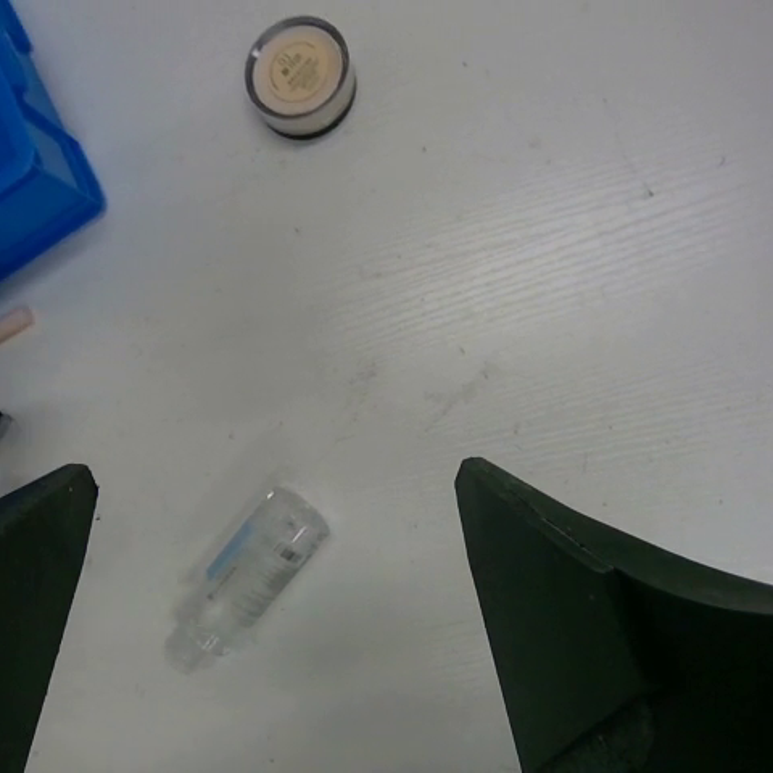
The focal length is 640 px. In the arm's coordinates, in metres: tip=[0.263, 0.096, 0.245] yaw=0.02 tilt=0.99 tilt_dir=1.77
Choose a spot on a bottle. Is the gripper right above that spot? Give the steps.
Bottle: pixel (284, 530)
Spot straight below the gripper: (392, 459)
Gap right in the picture: about -0.054 m
Gap up in the picture: about -0.037 m
Picture right, in the arm's axes = (cos(yaw), sin(yaw)) = (cos(0.02), sin(0.02)) = (1.000, 0.020)
Picture up, in the arm's axes = (-sin(yaw), cos(yaw)) = (-0.020, 1.000)
Move = gap right * picture right + gap up * picture up = -0.054 * (1.000, 0.020) + (-0.037) * (-0.020, 1.000) = (-0.053, -0.038) m
New position = tip + move = (0.263, 0.096) + (-0.053, -0.038) = (0.210, 0.058) m
Length of the move = sqrt((-0.053)^2 + (-0.038)^2) = 0.065 m
Lined up (within 0.02 m)? 0.065 >= 0.02, so no
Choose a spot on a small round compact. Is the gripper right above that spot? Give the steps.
Small round compact: pixel (301, 81)
Spot straight below the gripper: (392, 459)
Gap right in the picture: about -0.042 m
Gap up in the picture: about 0.215 m
Picture right, in the arm's axes = (cos(yaw), sin(yaw)) = (cos(0.02), sin(0.02)) = (1.000, 0.020)
Picture up, in the arm's axes = (-sin(yaw), cos(yaw)) = (-0.020, 1.000)
Move = gap right * picture right + gap up * picture up = -0.042 * (1.000, 0.020) + 0.215 * (-0.020, 1.000) = (-0.046, 0.214) m
New position = tip + move = (0.263, 0.096) + (-0.046, 0.214) = (0.217, 0.310) m
Length of the move = sqrt((-0.046)^2 + 0.214^2) = 0.219 m
Lined up (within 0.02 m)? 0.219 >= 0.02, so no
